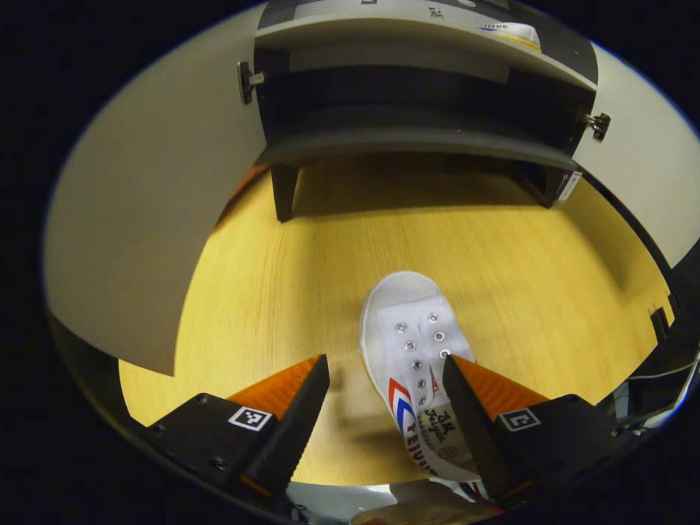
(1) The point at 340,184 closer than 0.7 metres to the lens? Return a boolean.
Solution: True
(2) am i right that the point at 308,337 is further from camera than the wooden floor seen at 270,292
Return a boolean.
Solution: False
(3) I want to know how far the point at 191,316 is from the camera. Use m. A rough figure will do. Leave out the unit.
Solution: 0.22
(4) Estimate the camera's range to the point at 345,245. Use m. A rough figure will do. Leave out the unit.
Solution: 0.26
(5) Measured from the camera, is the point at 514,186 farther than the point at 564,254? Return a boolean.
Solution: True
